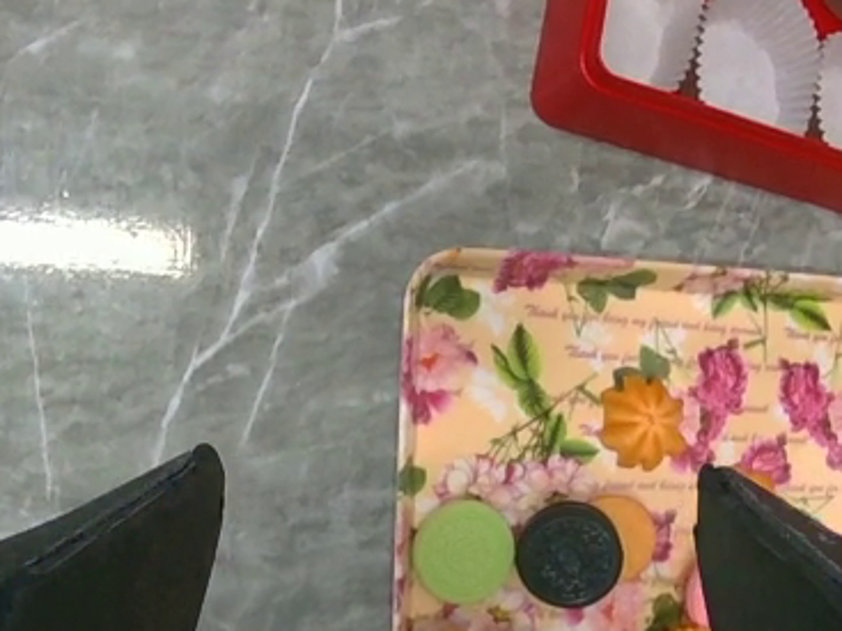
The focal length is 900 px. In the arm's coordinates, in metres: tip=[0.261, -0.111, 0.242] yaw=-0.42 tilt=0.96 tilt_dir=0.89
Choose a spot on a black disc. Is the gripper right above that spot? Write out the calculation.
Black disc: at (570, 549)
Where the gripper would land: (284, 432)
Error right in the image ≈ 0.117 m
Error up in the image ≈ -0.049 m
Image right, in the arm's axes = (cos(yaw), sin(yaw)) = (cos(-0.42), sin(-0.42)) = (0.913, -0.408)
Image up, in the arm's axes = (-sin(yaw), cos(yaw)) = (0.408, 0.913)
Move = error right × image right + error up × image up = 0.117 × (0.913, -0.408) + (-0.049) × (0.408, 0.913) = (0.087, -0.092) m
Target = tip + move = (0.261, -0.111) + (0.087, -0.092) = (0.348, -0.203) m
Distance to move = √(0.087² + (-0.092)²) = 0.127 m
Lined up (within 0.02 m)? 0.127 ≥ 0.02, so no
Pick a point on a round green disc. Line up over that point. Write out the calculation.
Round green disc: at (462, 540)
Where the gripper would land: (284, 432)
Error right in the image ≈ 0.073 m
Error up in the image ≈ -0.045 m
Image right, in the arm's axes = (cos(yaw), sin(yaw)) = (cos(-0.42), sin(-0.42)) = (0.913, -0.408)
Image up, in the arm's axes = (-sin(yaw), cos(yaw)) = (0.408, 0.913)
Move = error right × image right + error up × image up = 0.073 × (0.913, -0.408) + (-0.045) × (0.408, 0.913) = (0.048, -0.071) m
Target = tip + move = (0.261, -0.111) + (0.048, -0.071) = (0.309, -0.182) m
Distance to move = √(0.048² + (-0.071)²) = 0.086 m
Lined up already (within 0.02 m)? 0.086 ≥ 0.02, so no
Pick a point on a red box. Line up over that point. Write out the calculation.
Red box: at (579, 97)
Where the gripper would land: (284, 432)
Error right in the image ≈ 0.109 m
Error up in the image ≈ 0.137 m
Image right, in the arm's axes = (cos(yaw), sin(yaw)) = (cos(-0.42), sin(-0.42)) = (0.913, -0.408)
Image up, in the arm's axes = (-sin(yaw), cos(yaw)) = (0.408, 0.913)
Move = error right × image right + error up × image up = 0.109 × (0.913, -0.408) + 0.137 × (0.408, 0.913) = (0.155, 0.081) m
Target = tip + move = (0.261, -0.111) + (0.155, 0.081) = (0.416, -0.030) m
Distance to move = √(0.155² + 0.081²) = 0.175 m
Lined up already (within 0.02 m)? 0.175 ≥ 0.02, so no
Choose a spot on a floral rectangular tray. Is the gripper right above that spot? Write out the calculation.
Floral rectangular tray: at (820, 384)
Where the gripper would land: (284, 432)
Error right in the image ≈ 0.258 m
Error up in the image ≈ 0.025 m
Image right, in the arm's axes = (cos(yaw), sin(yaw)) = (cos(-0.42), sin(-0.42)) = (0.913, -0.408)
Image up, in the arm's axes = (-sin(yaw), cos(yaw)) = (0.408, 0.913)
Move = error right × image right + error up × image up = 0.258 × (0.913, -0.408) + 0.025 × (0.408, 0.913) = (0.246, -0.082) m
Target = tip + move = (0.261, -0.111) + (0.246, -0.082) = (0.507, -0.193) m
Distance to move = √(0.246² + (-0.082)²) = 0.259 m
Lined up (within 0.02 m)? 0.259 ≥ 0.02, so no
